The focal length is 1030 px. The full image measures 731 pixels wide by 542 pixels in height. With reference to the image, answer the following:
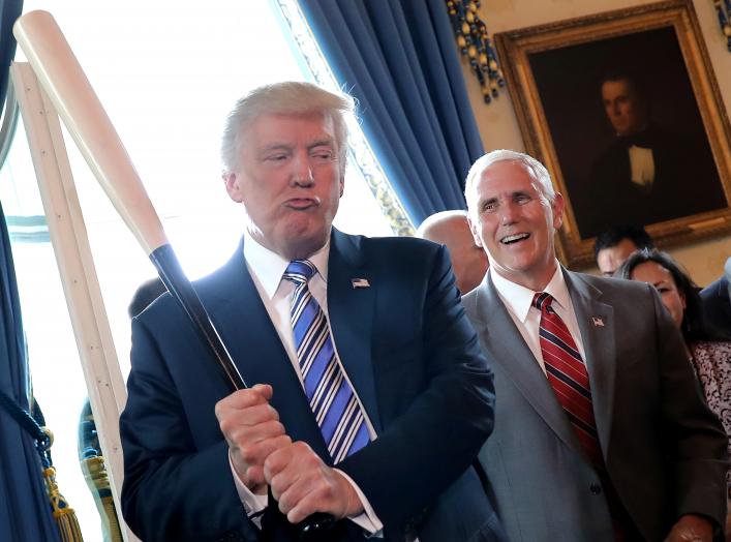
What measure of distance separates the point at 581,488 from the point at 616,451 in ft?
0.46

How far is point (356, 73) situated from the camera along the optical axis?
5.21m

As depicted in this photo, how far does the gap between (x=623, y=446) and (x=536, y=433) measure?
23 centimetres

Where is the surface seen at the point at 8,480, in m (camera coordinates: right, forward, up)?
(-1.27, 3.65, -0.74)

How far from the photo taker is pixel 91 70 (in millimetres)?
4730

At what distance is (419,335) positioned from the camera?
2.06 metres

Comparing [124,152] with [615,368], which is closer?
[124,152]

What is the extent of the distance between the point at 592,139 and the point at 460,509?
13.8 ft

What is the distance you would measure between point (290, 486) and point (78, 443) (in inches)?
83.0

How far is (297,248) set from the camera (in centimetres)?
217

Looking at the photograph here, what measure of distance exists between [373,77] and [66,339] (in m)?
2.49

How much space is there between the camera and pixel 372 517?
1816 mm

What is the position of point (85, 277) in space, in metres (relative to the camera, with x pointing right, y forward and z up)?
(-0.84, 3.08, -0.02)

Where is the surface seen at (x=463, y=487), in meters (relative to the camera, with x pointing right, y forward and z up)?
(0.20, 2.06, -0.43)

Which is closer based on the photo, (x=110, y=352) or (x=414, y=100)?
(x=110, y=352)

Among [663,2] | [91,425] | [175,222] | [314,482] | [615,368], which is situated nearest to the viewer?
[314,482]

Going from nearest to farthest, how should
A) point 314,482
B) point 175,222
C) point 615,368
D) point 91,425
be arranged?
point 314,482 < point 615,368 < point 91,425 < point 175,222

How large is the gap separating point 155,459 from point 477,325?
3.81 feet

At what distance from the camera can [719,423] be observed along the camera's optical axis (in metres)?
2.88

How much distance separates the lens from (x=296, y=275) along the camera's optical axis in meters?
2.16

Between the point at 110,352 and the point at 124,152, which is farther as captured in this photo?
the point at 110,352

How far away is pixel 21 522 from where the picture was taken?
360cm

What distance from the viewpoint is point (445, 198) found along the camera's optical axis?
533 cm
